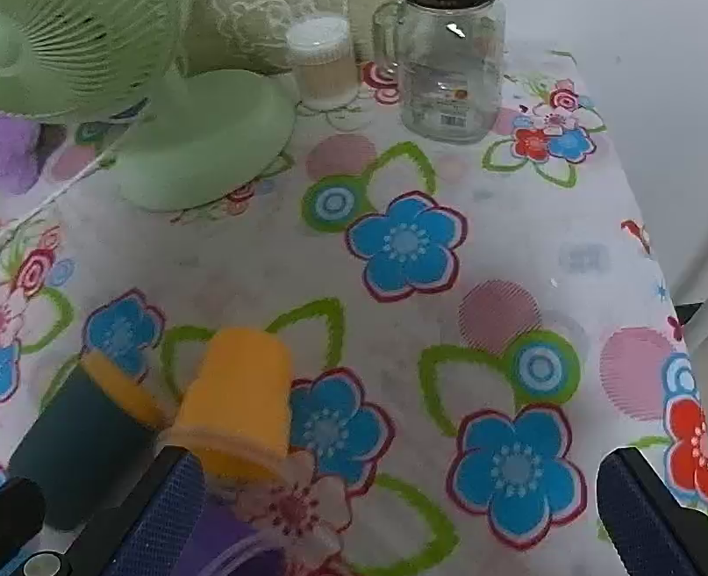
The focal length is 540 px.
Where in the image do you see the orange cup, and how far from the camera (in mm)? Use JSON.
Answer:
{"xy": [237, 408], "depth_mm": 266}

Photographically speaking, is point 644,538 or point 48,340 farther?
point 48,340

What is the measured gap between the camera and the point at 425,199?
403mm

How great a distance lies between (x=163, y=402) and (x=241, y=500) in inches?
3.52

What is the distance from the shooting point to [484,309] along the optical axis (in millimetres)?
345

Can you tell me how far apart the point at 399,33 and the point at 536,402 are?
0.275 m

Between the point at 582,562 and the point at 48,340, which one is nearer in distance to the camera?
the point at 582,562

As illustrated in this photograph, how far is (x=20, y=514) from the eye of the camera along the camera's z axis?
0.129 metres

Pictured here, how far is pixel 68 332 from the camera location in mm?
390

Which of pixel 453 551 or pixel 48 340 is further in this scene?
pixel 48 340

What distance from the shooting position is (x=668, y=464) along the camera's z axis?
0.270 meters

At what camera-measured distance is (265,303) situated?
0.374 m

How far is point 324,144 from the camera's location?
45.1 cm

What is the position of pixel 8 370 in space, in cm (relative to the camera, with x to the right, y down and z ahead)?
(-29.0, 6.5, 38.1)

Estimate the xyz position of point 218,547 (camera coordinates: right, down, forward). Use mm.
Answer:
(-65, 119, 226)

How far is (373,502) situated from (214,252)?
222mm

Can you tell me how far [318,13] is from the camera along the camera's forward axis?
0.472 m

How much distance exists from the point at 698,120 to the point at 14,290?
2.584 feet
